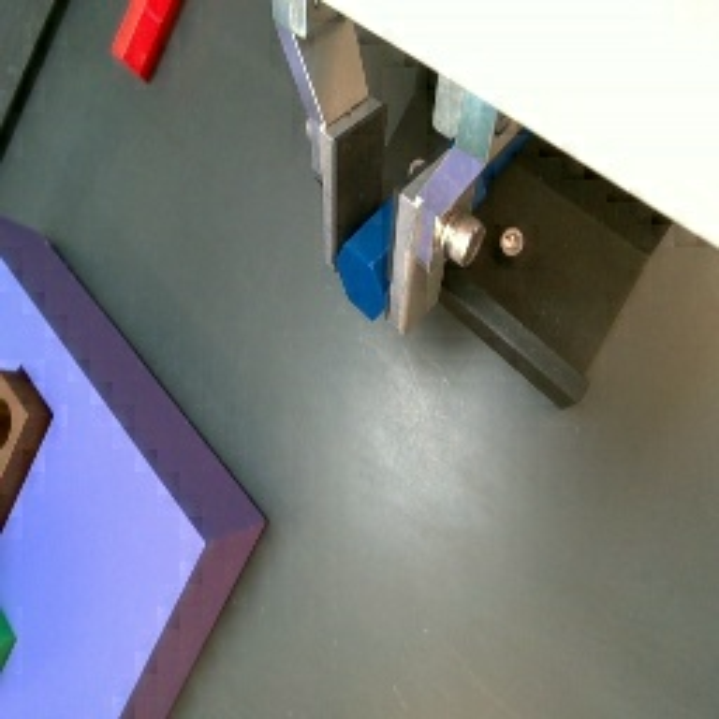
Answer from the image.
Input: quick q: the spot at pixel (273, 66) farther from cam than the spot at pixel (327, 108)?
Output: yes
Input: What's the range from the camera to the spot at pixel (495, 285), in centimeters?
Output: approx. 19.5 cm
Input: Estimate depth: the spot at pixel (299, 523). Measure in centimeters.
Output: approx. 22.5 cm
Input: Which one is deeper in the image, the spot at pixel (518, 60) or the spot at pixel (80, 217)?
Output: the spot at pixel (80, 217)
